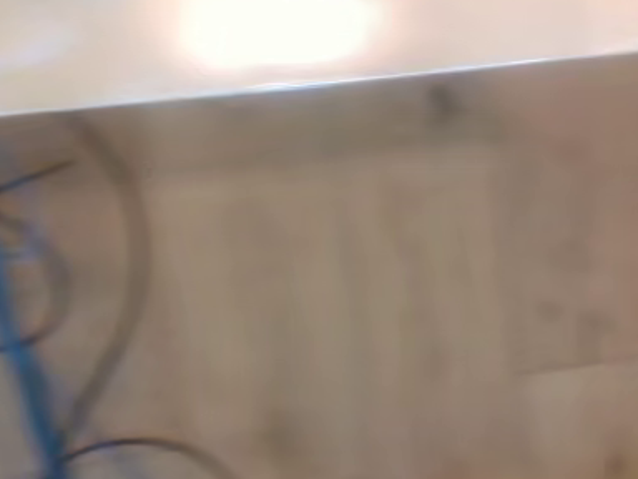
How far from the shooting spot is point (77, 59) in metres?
0.35

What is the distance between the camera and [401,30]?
33.7 centimetres

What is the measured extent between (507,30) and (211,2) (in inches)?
4.02

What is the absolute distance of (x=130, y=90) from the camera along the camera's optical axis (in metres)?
0.36

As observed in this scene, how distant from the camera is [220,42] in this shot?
1.182 ft

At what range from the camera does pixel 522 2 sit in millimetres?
335

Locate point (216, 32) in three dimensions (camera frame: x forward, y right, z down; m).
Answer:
(0.360, -0.035, -0.071)

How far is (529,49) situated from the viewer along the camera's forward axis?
0.34m

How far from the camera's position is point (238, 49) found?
1.186 ft

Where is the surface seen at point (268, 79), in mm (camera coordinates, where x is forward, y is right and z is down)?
(363, -18, -56)

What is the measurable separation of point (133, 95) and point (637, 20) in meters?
0.17

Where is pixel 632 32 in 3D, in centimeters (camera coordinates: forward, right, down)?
(33.8, 10.5, -7.0)

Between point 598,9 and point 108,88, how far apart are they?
167 mm

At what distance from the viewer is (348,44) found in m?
0.36

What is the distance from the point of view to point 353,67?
0.35 m
